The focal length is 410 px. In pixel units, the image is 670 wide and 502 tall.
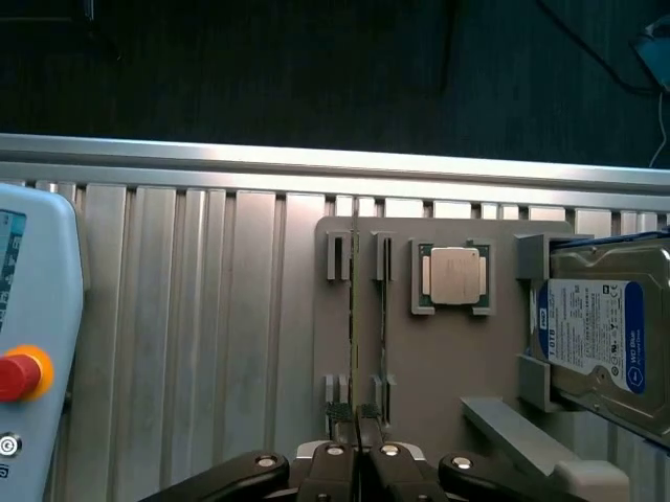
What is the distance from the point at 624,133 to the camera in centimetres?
124.8

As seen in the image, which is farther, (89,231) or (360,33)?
(360,33)

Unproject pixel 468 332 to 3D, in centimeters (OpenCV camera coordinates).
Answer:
(10.6, 6.0, 32.4)

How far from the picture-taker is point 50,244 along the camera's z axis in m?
0.28

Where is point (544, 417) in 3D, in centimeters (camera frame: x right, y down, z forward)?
(16.7, 12.9, 32.4)

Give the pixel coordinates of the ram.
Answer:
[355, 315]

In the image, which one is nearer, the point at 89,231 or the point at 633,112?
the point at 89,231

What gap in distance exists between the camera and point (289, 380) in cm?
32.2

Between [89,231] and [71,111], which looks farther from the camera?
[71,111]

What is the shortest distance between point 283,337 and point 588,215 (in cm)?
27.1

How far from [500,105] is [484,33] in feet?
0.74

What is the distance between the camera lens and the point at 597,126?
124.3 cm

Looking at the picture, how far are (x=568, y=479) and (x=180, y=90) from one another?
126.3 centimetres

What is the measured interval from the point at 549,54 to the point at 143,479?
1465 mm

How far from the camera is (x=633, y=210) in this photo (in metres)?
0.34

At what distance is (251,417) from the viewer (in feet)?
1.05

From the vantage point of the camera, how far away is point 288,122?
1.18 meters

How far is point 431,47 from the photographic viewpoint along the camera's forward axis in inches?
48.19
